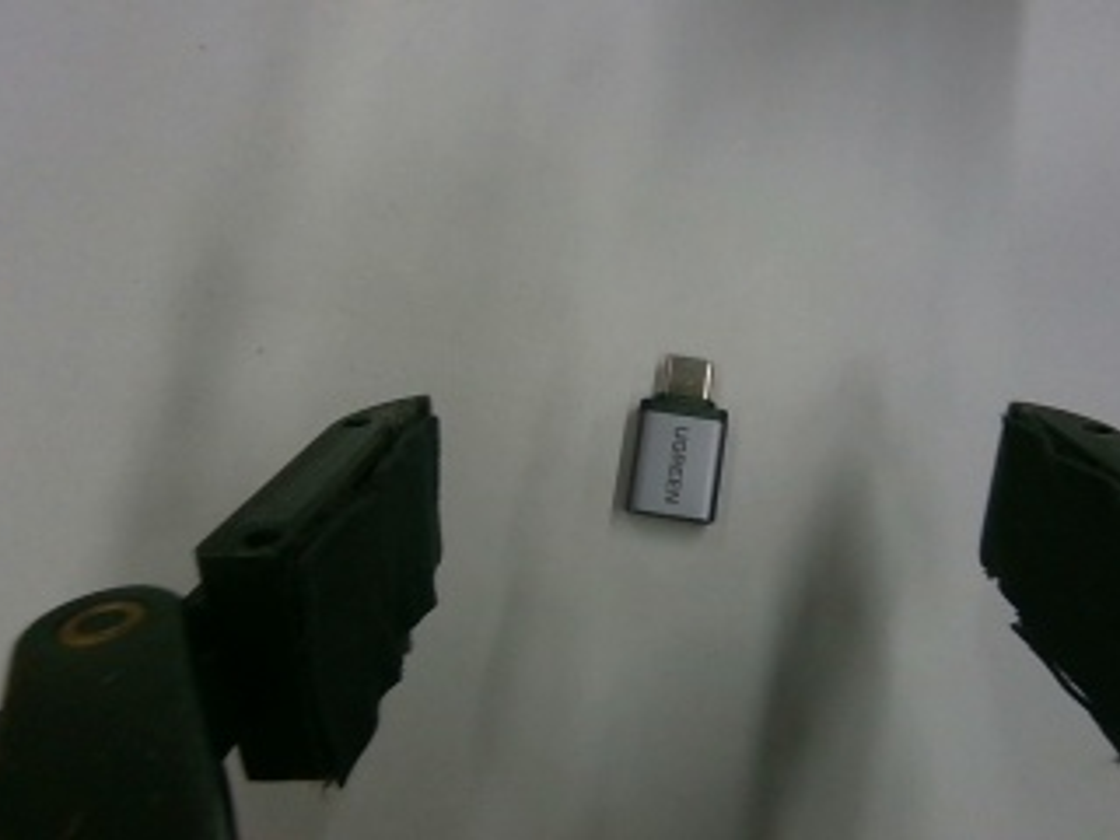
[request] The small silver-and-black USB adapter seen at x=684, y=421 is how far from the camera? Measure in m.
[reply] About 0.121 meters.
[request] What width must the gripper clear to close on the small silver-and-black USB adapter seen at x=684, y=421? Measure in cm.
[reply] That'd be about 1.3 centimeters.
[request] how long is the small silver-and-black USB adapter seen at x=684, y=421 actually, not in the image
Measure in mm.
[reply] 26 millimeters, roughly.
